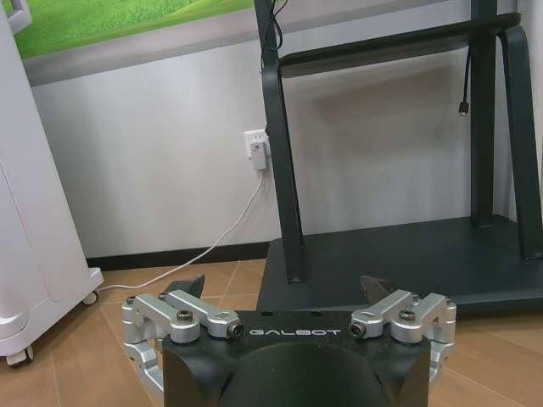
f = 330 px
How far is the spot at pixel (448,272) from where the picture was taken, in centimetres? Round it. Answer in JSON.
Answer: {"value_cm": 73}
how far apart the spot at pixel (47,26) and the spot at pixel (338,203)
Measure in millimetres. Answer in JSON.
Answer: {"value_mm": 1077}
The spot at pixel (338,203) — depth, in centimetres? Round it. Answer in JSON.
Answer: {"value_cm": 108}
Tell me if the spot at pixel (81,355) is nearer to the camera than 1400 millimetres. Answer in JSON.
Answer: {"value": true}
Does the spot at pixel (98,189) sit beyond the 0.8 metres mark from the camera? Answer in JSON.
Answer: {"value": true}
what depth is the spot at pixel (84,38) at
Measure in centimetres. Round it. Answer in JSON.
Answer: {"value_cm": 104}
